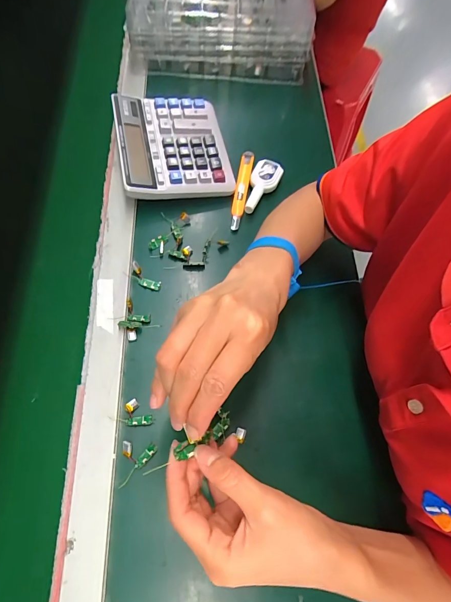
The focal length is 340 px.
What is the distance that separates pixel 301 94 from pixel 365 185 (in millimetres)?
390

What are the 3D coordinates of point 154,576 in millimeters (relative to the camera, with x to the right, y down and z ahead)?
(-68, 261, 282)

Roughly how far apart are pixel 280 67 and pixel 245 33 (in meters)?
0.08

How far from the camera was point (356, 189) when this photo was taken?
345 mm

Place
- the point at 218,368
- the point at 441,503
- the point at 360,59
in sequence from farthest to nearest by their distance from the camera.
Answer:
1. the point at 360,59
2. the point at 441,503
3. the point at 218,368

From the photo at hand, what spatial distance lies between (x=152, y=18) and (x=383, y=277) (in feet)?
1.77

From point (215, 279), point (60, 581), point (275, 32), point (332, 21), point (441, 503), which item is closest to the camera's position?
point (441, 503)

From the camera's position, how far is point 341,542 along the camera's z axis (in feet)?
0.66

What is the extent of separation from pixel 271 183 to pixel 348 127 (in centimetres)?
78.0

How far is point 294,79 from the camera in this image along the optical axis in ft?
2.09

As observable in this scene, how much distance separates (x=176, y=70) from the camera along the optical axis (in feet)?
2.03

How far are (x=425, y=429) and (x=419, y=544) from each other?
10.4 cm

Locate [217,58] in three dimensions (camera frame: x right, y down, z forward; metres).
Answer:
(-0.019, -0.391, 0.611)

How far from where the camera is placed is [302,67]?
0.62m

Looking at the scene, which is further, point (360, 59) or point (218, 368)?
point (360, 59)

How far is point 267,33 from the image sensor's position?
0.58 m

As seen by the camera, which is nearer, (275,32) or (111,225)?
(111,225)

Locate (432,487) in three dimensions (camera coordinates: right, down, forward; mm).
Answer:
(153, 141, 248)

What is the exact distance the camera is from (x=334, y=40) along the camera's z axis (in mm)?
849

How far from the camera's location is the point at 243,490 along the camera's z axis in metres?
0.20

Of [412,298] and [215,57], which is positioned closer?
[412,298]

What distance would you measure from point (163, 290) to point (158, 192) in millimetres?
136

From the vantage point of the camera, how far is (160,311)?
1.348 feet
